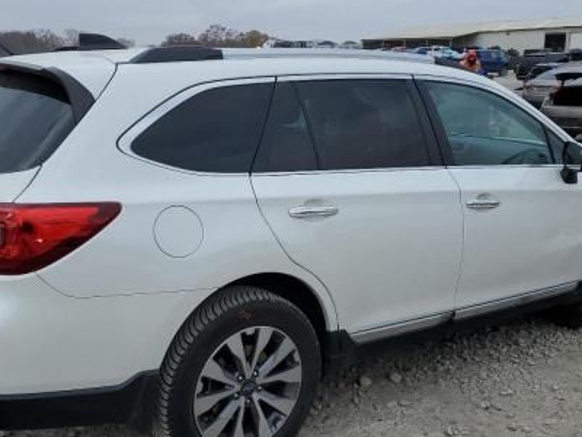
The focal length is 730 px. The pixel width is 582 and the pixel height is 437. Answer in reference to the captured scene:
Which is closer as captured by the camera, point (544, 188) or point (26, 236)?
point (26, 236)

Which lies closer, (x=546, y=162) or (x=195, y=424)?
(x=195, y=424)

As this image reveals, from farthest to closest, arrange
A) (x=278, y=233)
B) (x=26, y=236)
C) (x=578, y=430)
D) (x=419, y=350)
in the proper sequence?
(x=419, y=350)
(x=578, y=430)
(x=278, y=233)
(x=26, y=236)

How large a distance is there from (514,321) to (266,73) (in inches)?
110

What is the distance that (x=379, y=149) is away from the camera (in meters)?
3.45

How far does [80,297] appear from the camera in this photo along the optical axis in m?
2.53

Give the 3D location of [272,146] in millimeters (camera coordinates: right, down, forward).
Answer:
(-77, -304, 3096)

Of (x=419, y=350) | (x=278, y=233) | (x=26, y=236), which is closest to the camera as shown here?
(x=26, y=236)

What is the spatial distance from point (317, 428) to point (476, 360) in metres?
1.30

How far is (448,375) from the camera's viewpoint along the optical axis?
416cm

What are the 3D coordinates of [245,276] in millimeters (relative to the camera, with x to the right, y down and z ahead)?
(-182, 228, 2871)

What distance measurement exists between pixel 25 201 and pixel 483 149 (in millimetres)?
2468

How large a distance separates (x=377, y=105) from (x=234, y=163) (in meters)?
0.92

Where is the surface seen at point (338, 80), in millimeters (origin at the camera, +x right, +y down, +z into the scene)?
(220, -639, 3419)

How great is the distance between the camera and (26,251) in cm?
246

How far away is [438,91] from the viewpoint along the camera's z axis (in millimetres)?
3802

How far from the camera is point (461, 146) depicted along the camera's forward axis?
3815mm

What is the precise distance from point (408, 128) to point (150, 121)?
1371mm

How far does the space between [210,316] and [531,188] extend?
6.82ft

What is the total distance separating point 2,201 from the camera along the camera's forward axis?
8.24 ft

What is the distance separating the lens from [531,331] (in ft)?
15.8

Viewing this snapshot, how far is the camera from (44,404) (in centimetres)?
257

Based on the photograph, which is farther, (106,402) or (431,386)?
(431,386)
